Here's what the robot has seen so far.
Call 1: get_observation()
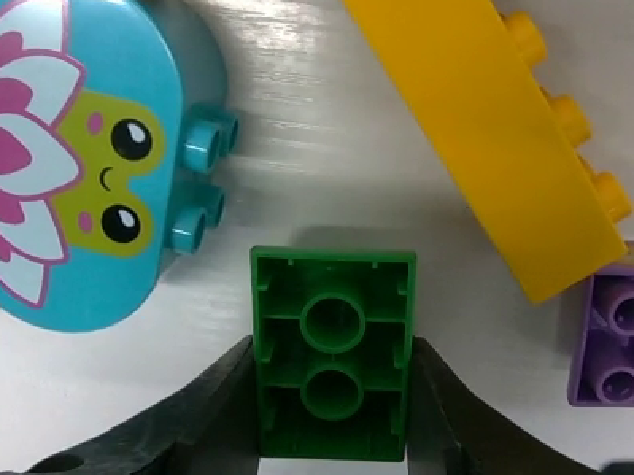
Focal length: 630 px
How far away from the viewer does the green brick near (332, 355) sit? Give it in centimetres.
About 13.4 centimetres
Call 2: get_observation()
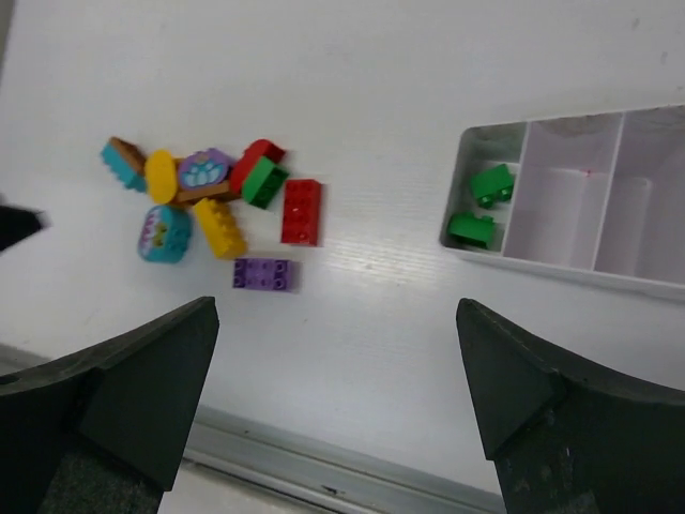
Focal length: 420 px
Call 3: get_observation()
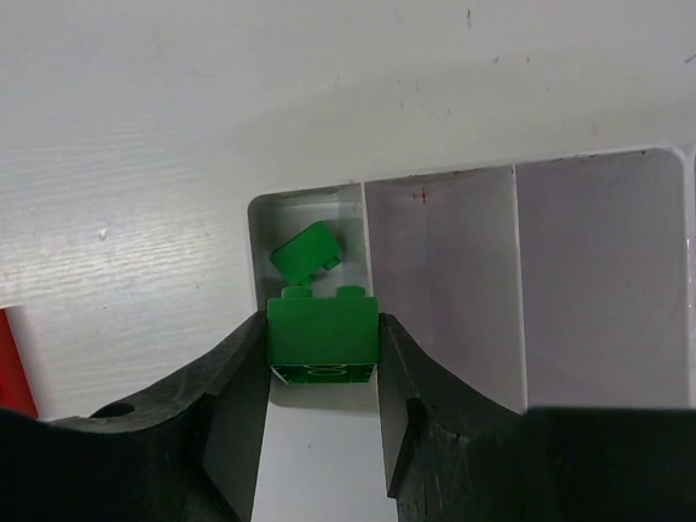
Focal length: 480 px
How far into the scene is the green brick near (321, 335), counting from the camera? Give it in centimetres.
About 14.1 centimetres
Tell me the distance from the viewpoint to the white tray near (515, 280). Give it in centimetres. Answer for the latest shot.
About 17.0 centimetres
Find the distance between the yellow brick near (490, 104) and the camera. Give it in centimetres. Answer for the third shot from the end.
About 9.8 centimetres
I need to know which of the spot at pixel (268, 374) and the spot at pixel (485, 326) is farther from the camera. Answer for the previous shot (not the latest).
The spot at pixel (268, 374)
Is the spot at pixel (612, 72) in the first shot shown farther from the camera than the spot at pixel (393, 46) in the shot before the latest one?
No
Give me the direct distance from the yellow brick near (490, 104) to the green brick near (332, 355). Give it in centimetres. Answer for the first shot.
About 6.3 centimetres
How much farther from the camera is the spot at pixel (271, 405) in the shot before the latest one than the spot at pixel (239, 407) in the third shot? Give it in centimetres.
31.6 centimetres
